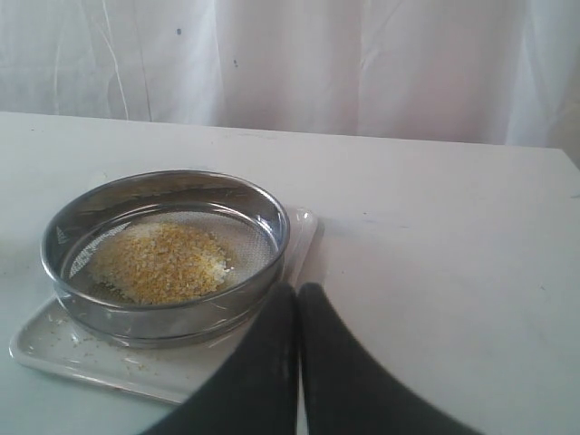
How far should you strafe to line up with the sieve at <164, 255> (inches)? Estimate: 4.2 inches left.
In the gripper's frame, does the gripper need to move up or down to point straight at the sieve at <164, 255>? Shift down.
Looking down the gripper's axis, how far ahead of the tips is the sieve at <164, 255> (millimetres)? Looks like 244 millimetres.
